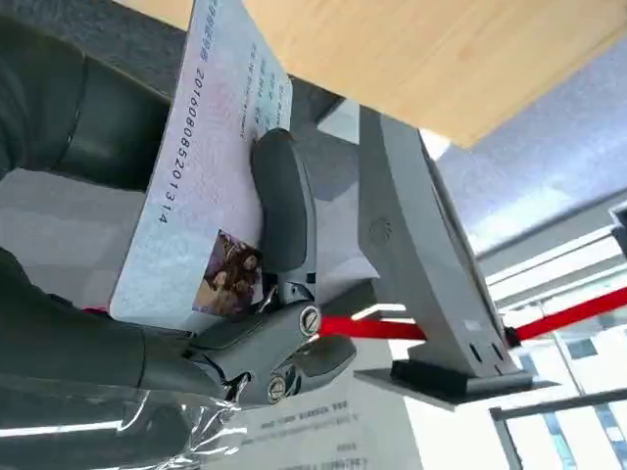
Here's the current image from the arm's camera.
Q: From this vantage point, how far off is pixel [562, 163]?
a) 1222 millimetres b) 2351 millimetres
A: b) 2351 millimetres
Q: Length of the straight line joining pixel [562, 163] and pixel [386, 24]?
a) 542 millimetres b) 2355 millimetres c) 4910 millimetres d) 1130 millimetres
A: b) 2355 millimetres
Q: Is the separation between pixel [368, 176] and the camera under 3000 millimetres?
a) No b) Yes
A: b) Yes
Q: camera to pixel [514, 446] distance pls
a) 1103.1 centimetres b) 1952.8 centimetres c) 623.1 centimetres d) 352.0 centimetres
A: d) 352.0 centimetres
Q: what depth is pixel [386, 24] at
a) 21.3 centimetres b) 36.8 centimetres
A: b) 36.8 centimetres
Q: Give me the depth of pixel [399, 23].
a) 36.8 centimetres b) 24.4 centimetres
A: a) 36.8 centimetres
